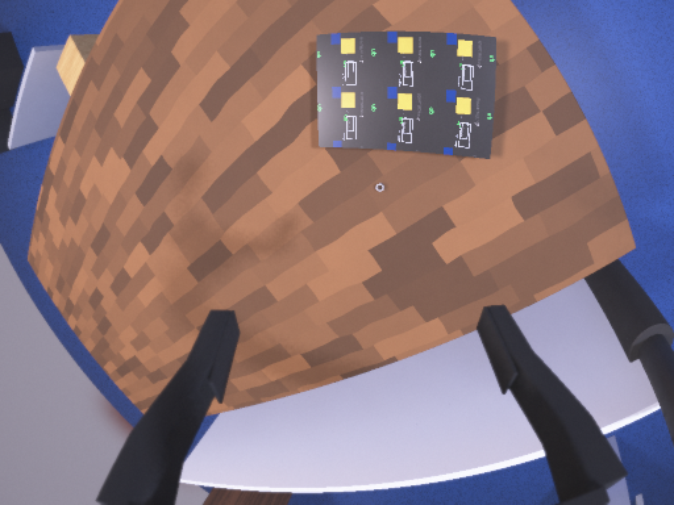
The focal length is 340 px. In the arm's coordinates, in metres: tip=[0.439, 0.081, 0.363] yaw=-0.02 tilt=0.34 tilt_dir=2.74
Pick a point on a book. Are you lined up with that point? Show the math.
Book: pixel (407, 91)
Going straight down, the gripper lands at: (422, 168)
Offset right in the picture ≈ -0.018 m
Offset up in the picture ≈ 0.091 m
Picture right, in the arm's axes = (cos(yaw), sin(yaw)) = (cos(-0.02), sin(-0.02)) = (1.000, -0.020)
Picture up, in the arm's axes = (-sin(yaw), cos(yaw)) = (0.020, 1.000)
Move = offset right × picture right + offset up × picture up = -0.018 × (1.000, -0.020) + 0.091 × (0.020, 1.000) = (-0.016, 0.091) m
New position = tip + move = (0.439, 0.081) + (-0.016, 0.091) = (0.423, 0.172) m
Length of the move = √((-0.016)² + 0.091²) = 0.092 m
Lined up (within 0.02 m)? 0.092 ≥ 0.02, so no
